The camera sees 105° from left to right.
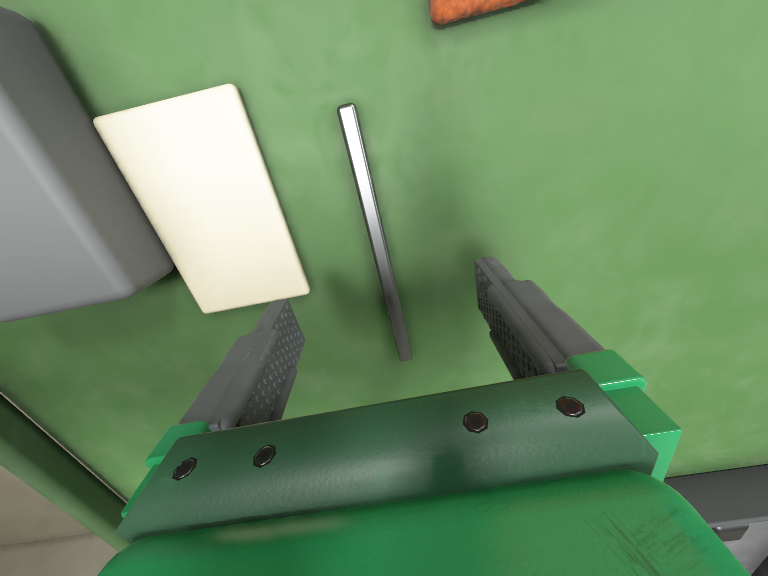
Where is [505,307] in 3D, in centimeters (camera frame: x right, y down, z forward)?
(4.3, 0.7, 10.4)

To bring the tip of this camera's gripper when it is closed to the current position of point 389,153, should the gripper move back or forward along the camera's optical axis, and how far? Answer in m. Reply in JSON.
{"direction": "forward", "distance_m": 0.036}

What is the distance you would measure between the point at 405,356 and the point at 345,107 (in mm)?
191

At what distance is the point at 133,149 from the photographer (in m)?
0.179

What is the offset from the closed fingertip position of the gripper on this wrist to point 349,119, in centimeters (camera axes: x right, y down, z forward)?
(-2.0, -10.7, 2.0)

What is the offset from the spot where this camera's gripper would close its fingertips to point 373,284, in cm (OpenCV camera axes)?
(-0.8, -1.0, 8.0)

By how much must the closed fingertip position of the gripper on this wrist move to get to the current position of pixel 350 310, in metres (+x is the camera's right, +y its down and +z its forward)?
(-0.028, 0.011, 0.091)

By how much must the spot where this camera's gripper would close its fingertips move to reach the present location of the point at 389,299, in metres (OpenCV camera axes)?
(0.004, 0.002, 0.077)

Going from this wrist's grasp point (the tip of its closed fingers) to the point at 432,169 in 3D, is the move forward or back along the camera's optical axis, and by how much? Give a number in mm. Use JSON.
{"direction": "forward", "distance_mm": 41}

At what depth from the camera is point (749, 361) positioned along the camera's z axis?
0.913ft

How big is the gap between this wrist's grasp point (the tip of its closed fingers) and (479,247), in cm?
10.5

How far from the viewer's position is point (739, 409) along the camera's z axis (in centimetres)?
30.9

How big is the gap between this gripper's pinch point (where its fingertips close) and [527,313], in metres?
0.073

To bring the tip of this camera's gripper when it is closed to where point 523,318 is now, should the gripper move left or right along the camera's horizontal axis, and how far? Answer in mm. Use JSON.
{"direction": "right", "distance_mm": 46}

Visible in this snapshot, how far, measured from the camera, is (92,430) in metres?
0.306

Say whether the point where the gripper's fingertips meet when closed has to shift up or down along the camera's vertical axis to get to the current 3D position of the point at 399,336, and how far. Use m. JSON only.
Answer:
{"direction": "down", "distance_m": 0.033}

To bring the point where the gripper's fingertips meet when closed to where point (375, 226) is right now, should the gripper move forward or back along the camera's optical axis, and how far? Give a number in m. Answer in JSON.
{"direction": "forward", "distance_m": 0.050}

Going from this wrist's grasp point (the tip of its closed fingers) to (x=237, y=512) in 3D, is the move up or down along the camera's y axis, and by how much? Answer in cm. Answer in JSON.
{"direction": "down", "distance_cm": 3.2}
